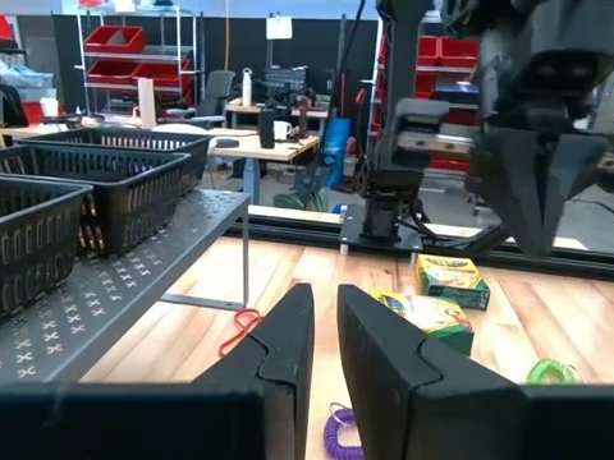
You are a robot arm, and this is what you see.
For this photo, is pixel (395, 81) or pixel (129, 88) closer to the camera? Pixel (395, 81)
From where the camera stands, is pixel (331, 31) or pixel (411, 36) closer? Pixel (411, 36)
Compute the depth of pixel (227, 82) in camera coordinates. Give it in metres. 3.28 m
